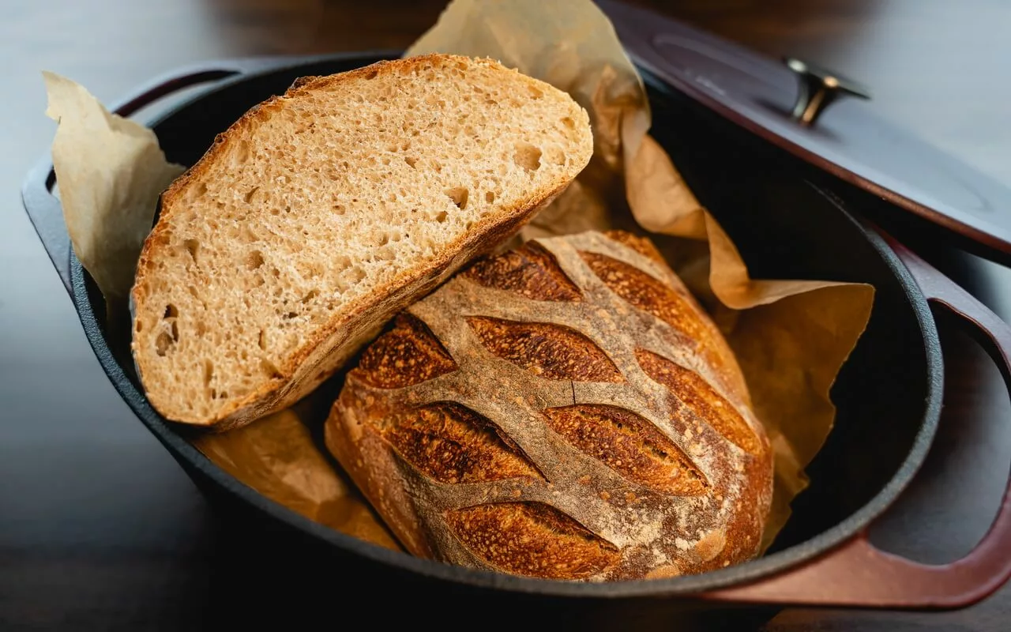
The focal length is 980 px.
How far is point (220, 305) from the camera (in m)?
0.36
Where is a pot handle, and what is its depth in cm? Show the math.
Pixel: (46, 175)
Endpoints: (35, 231), (230, 64)
Apparent span = sqrt((230 - 35)^2 + (231 - 64)^2) = 257 px
Actual span ≈ 10.3 cm
Depth = focal length * actual span / apparent span = 980 * 10.3 / 257 = 39.3 cm
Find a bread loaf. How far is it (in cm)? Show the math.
Pixel: (339, 224)
Endpoints: (137, 362), (545, 83)
Apparent span = sqrt((545 - 137)^2 + (362 - 83)^2) = 494 px
Actual span ≈ 18.8 cm
Depth = focal length * actual span / apparent span = 980 * 18.8 / 494 = 37.3 cm
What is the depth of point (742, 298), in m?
0.48
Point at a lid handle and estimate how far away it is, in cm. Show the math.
Pixel: (819, 90)
Endpoints: (798, 90), (870, 94)
Apparent span = sqrt((870 - 798)^2 + (94 - 90)^2) = 72 px
Actual span ≈ 3.7 cm
Depth = focal length * actual span / apparent span = 980 * 3.7 / 72 = 50.4 cm
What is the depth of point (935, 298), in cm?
39.2
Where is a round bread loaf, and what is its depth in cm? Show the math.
Pixel: (560, 419)
Endpoints: (342, 393), (769, 450)
Apparent span = sqrt((769 - 342)^2 + (450 - 393)^2) = 431 px
Actual span ≈ 17.4 cm
Depth = focal length * actual span / apparent span = 980 * 17.4 / 431 = 39.6 cm
